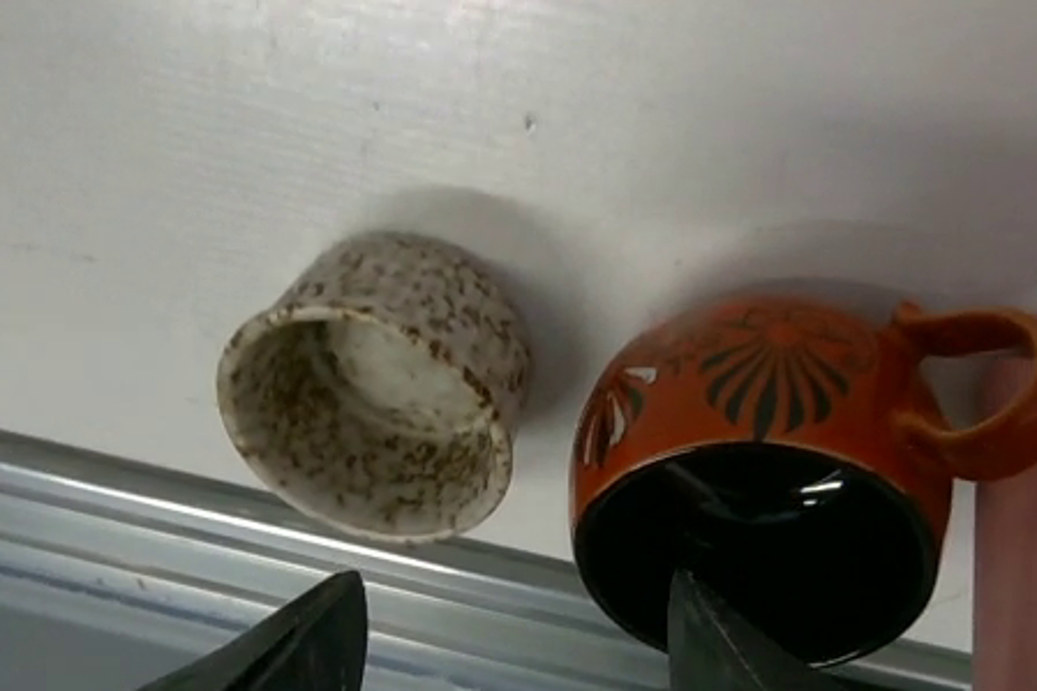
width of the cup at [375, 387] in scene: 7.6 centimetres.
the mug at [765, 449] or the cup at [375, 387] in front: The mug.
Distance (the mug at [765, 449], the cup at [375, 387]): 12.0 centimetres.
